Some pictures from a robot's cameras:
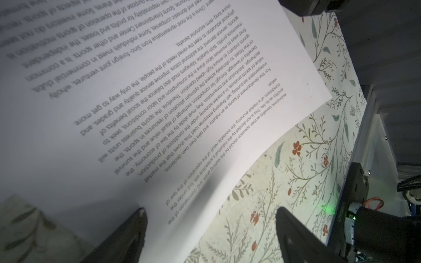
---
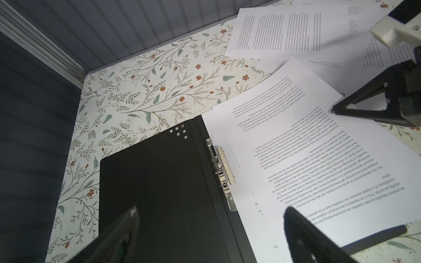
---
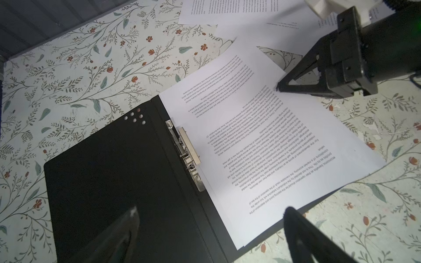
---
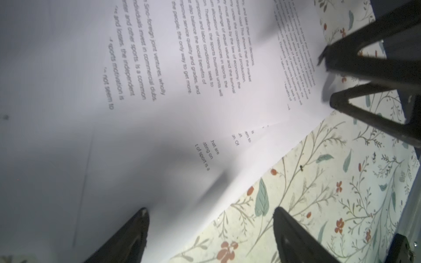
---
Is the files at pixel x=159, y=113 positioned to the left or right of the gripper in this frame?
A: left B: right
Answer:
A
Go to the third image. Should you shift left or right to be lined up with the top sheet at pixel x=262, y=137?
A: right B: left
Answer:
A
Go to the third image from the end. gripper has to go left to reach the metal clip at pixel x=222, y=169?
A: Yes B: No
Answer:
B
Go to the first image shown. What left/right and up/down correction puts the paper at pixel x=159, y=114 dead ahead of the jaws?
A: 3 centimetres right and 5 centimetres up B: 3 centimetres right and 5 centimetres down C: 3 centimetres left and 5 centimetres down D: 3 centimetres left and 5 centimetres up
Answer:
D
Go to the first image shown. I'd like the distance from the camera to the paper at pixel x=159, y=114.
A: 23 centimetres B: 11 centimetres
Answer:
B
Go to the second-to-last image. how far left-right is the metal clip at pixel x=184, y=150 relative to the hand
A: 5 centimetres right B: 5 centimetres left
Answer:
B
